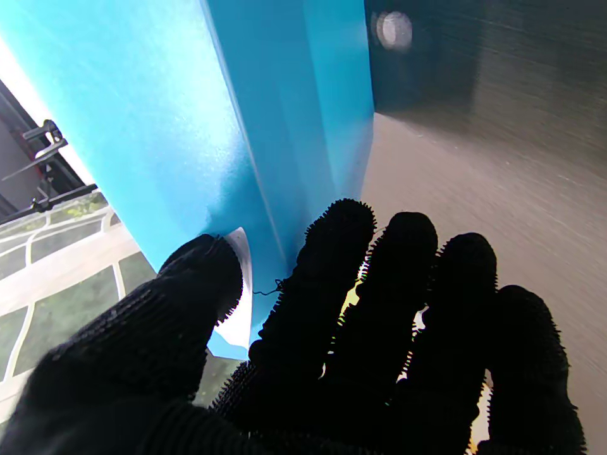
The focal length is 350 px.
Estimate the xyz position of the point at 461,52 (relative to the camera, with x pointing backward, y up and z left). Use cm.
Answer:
(-23.6, 11.9, -10.8)

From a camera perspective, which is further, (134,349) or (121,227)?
(121,227)

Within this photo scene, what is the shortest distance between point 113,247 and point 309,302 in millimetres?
707

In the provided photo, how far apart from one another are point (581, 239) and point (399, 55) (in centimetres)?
19.6

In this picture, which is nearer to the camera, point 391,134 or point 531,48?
point 531,48

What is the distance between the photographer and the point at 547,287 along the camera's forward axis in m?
0.257

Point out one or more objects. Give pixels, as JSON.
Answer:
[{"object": "white label", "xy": [240, 326]}]

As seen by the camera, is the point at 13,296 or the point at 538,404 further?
the point at 13,296

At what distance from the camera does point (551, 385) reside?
85 millimetres

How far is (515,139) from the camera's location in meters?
0.228

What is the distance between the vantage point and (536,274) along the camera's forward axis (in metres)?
0.261

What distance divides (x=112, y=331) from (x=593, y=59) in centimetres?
22.9

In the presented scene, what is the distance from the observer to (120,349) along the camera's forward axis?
0.060 meters

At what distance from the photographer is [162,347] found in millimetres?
64

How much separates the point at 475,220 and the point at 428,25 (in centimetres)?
15.9

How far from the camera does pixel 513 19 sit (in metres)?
0.194

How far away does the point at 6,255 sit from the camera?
28.52 inches

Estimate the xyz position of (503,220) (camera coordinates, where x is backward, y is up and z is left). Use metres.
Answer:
(-0.269, 0.006, -0.158)
